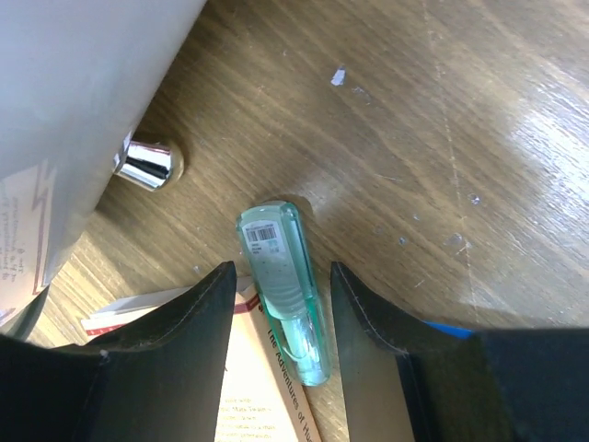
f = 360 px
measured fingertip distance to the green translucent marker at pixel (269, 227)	20mm
